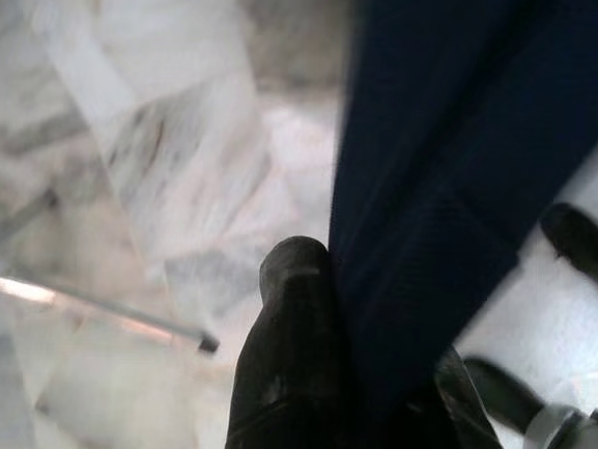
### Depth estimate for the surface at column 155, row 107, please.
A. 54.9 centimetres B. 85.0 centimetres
B. 85.0 centimetres

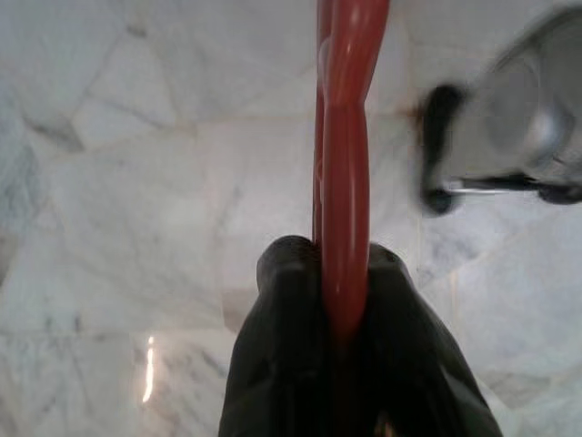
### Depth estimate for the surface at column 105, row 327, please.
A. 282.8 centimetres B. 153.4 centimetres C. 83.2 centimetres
C. 83.2 centimetres

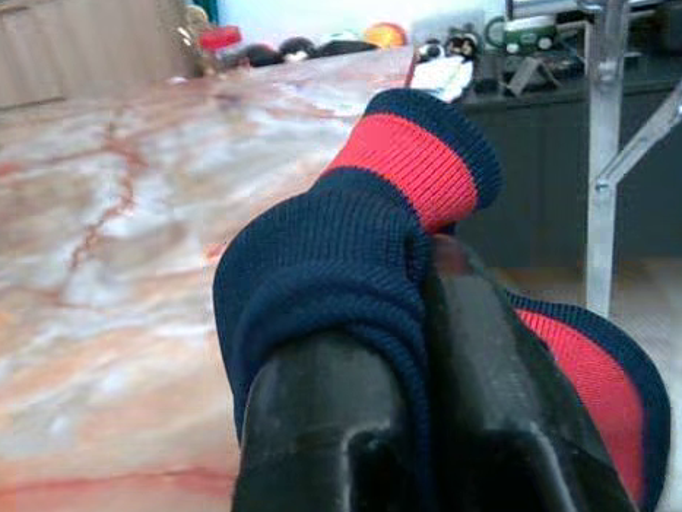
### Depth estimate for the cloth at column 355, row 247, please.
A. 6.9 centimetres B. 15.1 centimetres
A. 6.9 centimetres

